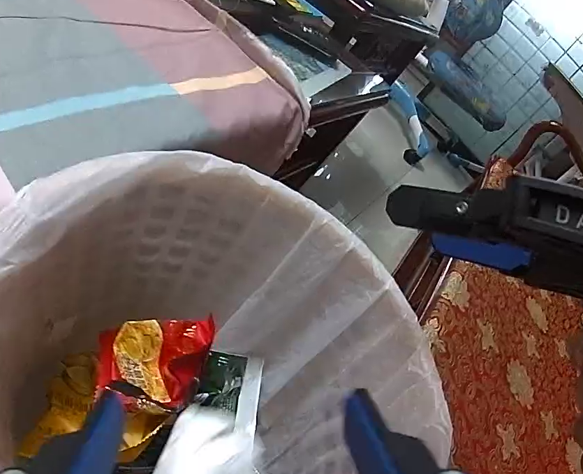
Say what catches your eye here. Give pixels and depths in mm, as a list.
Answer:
- red patterned chair seat (493,344): 544 mm
- red snack wrapper (159,357): 257 mm
- plastic bag (320,231): 292 mm

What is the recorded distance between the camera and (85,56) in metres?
0.284

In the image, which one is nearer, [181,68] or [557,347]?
[181,68]

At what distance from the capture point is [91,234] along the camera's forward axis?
22.0cm

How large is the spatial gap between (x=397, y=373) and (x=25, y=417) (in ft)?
0.829

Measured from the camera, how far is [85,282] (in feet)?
0.832

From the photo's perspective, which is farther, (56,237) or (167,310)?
(167,310)

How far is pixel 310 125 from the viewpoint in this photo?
1.505 feet

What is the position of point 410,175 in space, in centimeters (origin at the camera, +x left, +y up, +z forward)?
(-49.1, 25.7, 170.5)

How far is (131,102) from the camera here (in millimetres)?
277

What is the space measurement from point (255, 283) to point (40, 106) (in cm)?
19.3

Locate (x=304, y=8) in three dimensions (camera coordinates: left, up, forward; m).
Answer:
(-0.029, 0.349, 0.589)

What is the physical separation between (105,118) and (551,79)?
1422 millimetres

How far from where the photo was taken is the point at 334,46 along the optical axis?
1.838ft

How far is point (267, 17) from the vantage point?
0.506 m

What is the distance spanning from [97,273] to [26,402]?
0.100m

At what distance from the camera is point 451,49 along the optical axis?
5.936 ft

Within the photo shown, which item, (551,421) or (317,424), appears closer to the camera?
(317,424)
